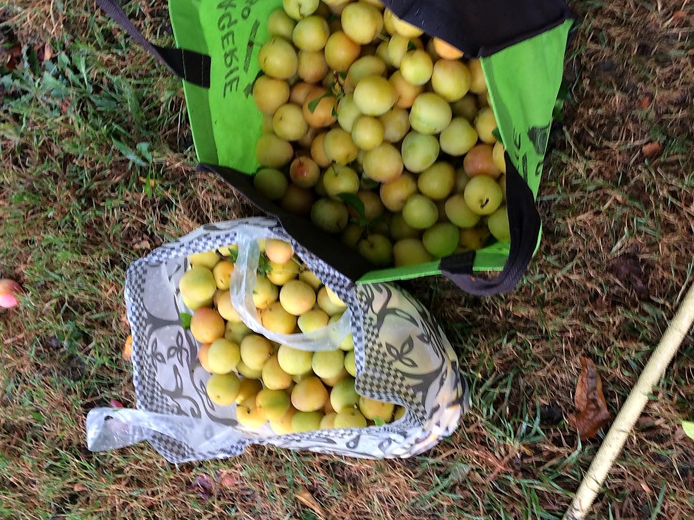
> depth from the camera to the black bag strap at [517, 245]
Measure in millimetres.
That's 568mm.
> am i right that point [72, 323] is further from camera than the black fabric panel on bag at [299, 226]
yes
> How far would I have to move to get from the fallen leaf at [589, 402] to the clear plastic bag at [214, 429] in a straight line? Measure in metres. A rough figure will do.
approx 0.40m
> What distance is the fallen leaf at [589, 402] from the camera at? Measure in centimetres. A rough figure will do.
It's roughly 79cm from the lens.
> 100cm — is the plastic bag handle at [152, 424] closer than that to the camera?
yes
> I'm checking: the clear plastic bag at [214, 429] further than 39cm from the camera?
yes
